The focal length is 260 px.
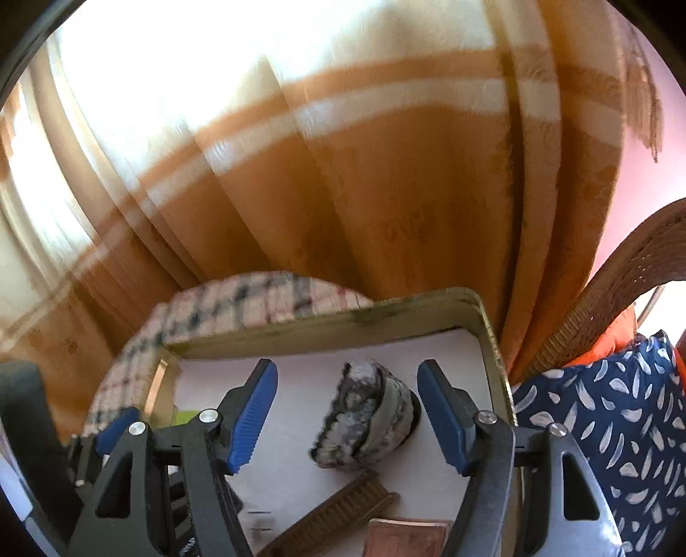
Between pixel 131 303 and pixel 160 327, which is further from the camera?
pixel 131 303

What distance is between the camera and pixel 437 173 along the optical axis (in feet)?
0.932

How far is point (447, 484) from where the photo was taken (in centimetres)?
10.8

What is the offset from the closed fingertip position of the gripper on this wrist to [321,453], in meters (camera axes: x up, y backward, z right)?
(-0.049, 0.005, -0.015)

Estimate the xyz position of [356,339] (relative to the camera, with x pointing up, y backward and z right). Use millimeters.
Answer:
(-30, -181, 7)

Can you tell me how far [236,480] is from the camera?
0.492ft

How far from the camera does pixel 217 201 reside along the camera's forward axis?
1.212 ft

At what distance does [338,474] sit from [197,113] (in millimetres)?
374

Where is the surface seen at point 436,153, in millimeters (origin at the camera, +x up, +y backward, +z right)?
(169, -267, 107)

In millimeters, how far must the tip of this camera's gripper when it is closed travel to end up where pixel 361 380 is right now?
18

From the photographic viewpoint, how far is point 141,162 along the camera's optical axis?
27.1 cm

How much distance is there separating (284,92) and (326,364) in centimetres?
26.4

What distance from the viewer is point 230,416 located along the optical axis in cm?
7.4

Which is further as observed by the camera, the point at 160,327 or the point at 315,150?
the point at 160,327

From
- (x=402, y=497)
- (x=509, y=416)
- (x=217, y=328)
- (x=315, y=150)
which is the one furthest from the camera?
(x=217, y=328)

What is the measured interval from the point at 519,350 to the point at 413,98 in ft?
1.320

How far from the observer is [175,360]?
230mm

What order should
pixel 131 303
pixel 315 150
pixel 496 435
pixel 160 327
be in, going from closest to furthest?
pixel 496 435
pixel 315 150
pixel 160 327
pixel 131 303

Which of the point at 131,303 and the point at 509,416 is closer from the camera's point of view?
the point at 509,416

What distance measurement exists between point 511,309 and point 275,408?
0.327 meters

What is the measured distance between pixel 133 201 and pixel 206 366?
41.3 centimetres

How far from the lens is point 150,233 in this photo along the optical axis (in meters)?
0.433

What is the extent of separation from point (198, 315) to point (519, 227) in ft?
1.353

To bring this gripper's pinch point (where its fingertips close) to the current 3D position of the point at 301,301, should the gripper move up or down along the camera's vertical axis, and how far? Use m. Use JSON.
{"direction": "up", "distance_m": 0.031}

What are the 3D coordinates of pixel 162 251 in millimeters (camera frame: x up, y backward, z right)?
(97, -468, -400)

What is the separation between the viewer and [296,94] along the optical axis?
202mm

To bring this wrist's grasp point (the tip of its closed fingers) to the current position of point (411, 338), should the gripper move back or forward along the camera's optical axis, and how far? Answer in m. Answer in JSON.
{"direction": "forward", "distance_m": 0.045}
